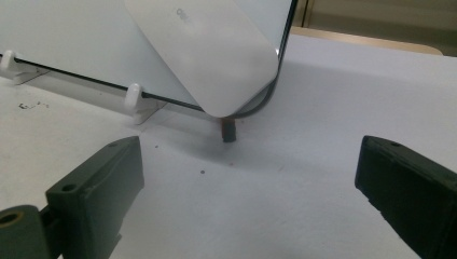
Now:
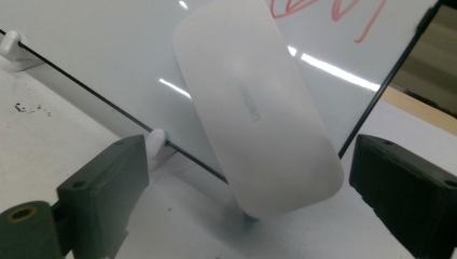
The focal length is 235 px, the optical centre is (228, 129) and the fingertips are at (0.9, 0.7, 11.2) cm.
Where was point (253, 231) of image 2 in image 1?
[233, 148]
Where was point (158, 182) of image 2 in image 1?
[145, 131]
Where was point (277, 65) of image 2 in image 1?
out of view
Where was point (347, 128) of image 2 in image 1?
[280, 29]
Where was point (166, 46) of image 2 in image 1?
[125, 17]
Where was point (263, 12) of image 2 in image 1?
out of view
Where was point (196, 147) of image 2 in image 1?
[168, 89]
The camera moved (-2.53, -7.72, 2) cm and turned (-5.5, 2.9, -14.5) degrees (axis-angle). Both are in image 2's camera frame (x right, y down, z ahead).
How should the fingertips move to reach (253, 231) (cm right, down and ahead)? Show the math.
Match in image 1: (233, 148)
Lens distortion: small
Without the rotation = (233, 148) rotated by (5.5, -2.9, 14.5) degrees = (219, 125)
Disparity in y = 125 - 231 = -106 px
Pixels from centre = 125 - 129 = -4 px
Depth = (focal length * move down - pixels from centre * move ahead) / disparity = (235 * (-7.72) - (-4) * 2) / (-106) = (-1814.2 - (-8)) / (-106) = -1806.2 / (-106) = 17.0 cm
Right of the camera = (x - centre x) * depth / focal length = (253 - 228) * 17.0 / 235 = 1.8 cm
Down from the camera = (y - centre y) * depth / focal length = (231 - 129) * 17.0 / 235 = 7.4 cm
From the fingertips = (right, down, depth) - fingertips = (1.8, 7.4, 17.0) - (0.9, 0.7, 11.2) = (0.9, 6.7, 5.8) cm
Is that point where the fingertips would close? no
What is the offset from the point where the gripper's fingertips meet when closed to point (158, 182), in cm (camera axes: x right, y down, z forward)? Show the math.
Match in image 1: (145, 131)
Lens distortion: small
Without the rotation = (145, 131) rotated by (5.5, -2.9, 14.5) degrees = (136, 85)
Disparity in y = 85 - 182 = -97 px
Pixels from centre = 85 - 129 = -44 px
Depth = (focal length * move down - pixels from centre * move ahead) / disparity = (235 * (-7.72) - (-44) * 2) / (-97) = (-1814.2 - (-88)) / (-97) = -1726.2 / (-97) = 17.8 cm
Right of the camera = (x - centre x) * depth / focal length = (158 - 228) * 17.8 / 235 = -5.3 cm
Down from the camera = (y - centre y) * depth / focal length = (182 - 129) * 17.8 / 235 = 4.0 cm
From the fingertips = (right, down, depth) - fingertips = (-5.3, 4.0, 17.8) - (0.9, 0.7, 11.2) = (-6.2, 3.3, 6.6) cm
Is that point where the fingertips would close? no
